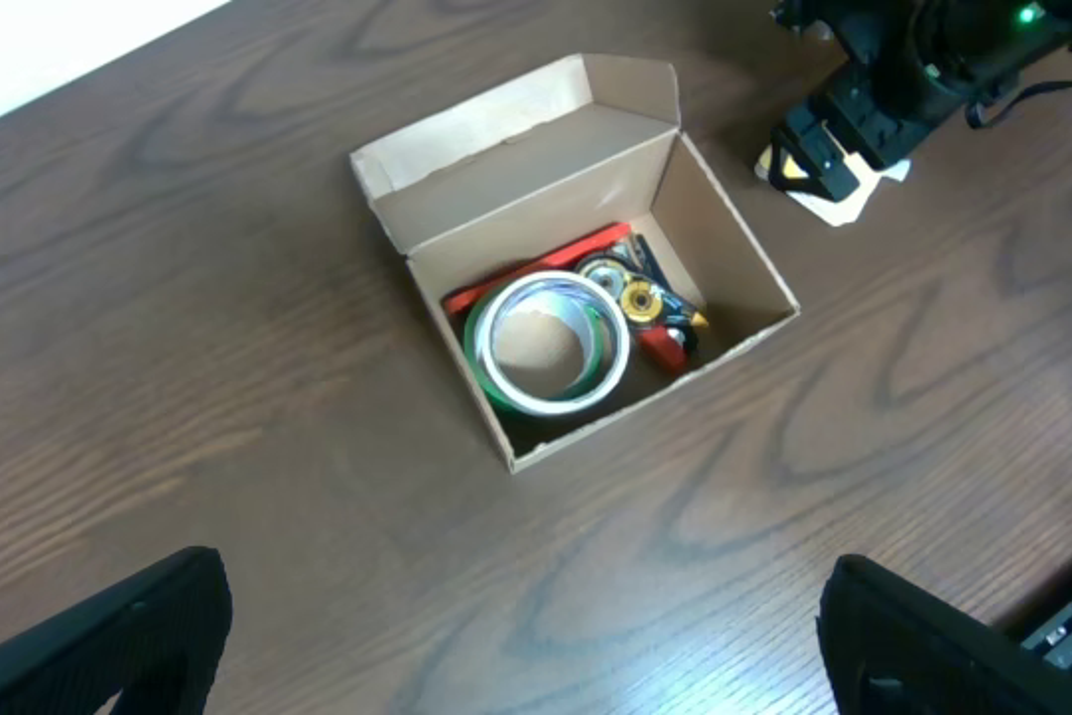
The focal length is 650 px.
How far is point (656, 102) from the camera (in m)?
0.423
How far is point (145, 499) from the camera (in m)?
0.447
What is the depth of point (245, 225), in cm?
50.1
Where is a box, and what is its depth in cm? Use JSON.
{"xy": [558, 157], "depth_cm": 42.8}
